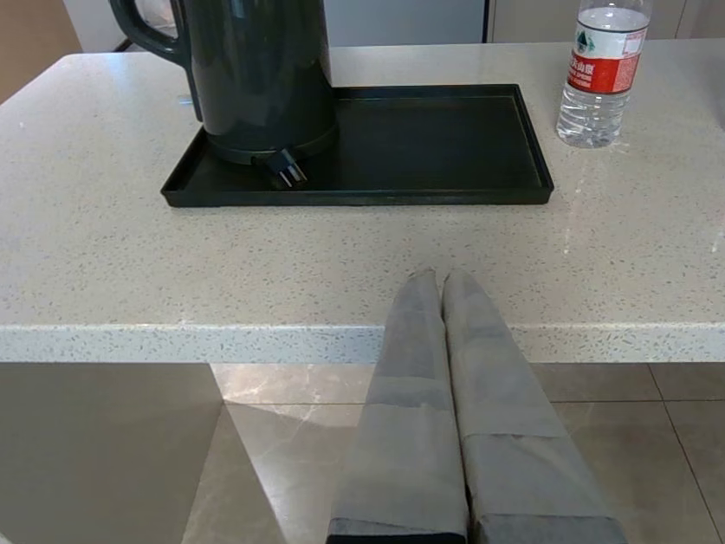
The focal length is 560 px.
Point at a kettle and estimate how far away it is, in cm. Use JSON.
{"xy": [249, 46], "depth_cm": 48.7}
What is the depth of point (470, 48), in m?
0.80
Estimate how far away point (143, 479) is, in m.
1.01
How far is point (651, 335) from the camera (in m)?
0.39
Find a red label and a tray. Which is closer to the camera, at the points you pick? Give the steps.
Red label: at (599, 74), depth ≈ 51.8 cm
Tray: at (438, 145), depth ≈ 58.1 cm
Comparison: 51.8 < 58.1
Answer: red label
